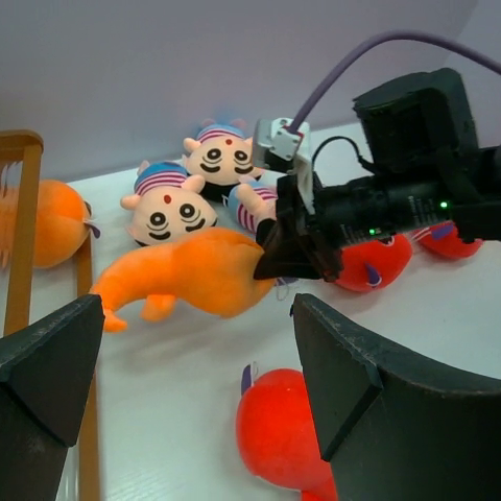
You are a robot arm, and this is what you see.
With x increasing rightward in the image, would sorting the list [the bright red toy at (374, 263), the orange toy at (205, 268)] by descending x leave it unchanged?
yes
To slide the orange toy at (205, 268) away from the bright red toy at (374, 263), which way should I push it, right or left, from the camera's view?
left
